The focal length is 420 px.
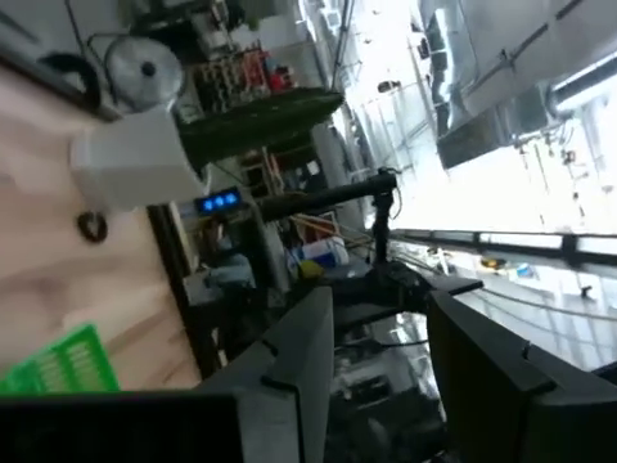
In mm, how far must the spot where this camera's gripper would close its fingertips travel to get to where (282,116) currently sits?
526

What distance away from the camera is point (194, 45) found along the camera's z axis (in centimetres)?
291.1

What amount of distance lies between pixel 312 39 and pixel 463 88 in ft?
4.294

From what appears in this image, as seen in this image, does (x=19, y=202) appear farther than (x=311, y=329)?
Yes

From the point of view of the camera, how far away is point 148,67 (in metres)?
1.955

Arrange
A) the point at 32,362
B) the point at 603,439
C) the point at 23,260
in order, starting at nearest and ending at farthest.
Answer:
the point at 603,439 → the point at 32,362 → the point at 23,260

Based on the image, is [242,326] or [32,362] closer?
[32,362]

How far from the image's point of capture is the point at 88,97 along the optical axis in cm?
67.4

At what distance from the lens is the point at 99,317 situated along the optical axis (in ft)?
1.695

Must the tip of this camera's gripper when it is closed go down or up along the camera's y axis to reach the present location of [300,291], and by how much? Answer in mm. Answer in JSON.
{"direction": "down", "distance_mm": 89}

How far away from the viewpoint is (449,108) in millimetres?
2323

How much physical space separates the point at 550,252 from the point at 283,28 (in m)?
2.484

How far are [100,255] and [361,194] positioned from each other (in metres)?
0.585

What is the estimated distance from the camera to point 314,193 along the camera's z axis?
104.1 cm

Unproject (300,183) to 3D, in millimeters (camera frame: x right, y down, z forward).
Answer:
(-53, -353, 3083)

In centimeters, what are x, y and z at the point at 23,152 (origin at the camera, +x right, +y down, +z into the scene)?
(-30.7, -8.6, 48.1)

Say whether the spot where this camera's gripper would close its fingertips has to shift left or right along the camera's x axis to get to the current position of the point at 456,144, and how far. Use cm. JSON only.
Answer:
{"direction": "right", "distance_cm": 79.9}

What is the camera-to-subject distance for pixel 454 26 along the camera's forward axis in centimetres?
225.9

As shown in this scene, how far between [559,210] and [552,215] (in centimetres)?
5.0

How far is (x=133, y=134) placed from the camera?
596 mm

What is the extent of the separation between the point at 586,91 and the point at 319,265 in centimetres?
116.6

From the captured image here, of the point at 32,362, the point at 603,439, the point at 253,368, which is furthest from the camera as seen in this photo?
the point at 32,362

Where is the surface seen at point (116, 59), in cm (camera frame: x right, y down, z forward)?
(-87.9, -79.1, 200.6)

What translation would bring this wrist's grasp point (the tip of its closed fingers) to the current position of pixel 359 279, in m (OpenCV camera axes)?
(0.073, 0.067, 0.642)

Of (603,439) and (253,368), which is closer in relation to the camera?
(603,439)

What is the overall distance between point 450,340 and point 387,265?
678 millimetres

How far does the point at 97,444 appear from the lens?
1.49 inches
